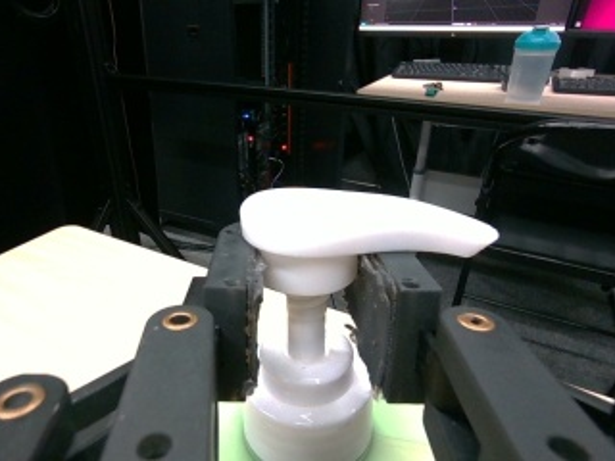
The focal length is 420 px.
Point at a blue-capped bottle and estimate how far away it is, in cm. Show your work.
Location: (539, 41)
Edge pixels: (514, 60), (549, 67)
Span in the image = sqrt((549 - 514)**2 + (67 - 60)**2) = 36 px
Physical span ~ 7.7 cm
Distance from the camera = focal length * physical span / span in the image = 420 * 7.7 / 36 = 89.8 cm
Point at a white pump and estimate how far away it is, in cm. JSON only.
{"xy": [310, 227], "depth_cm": 8.8}
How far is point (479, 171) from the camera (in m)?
1.790
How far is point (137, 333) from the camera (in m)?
0.453
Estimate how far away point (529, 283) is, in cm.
156.7
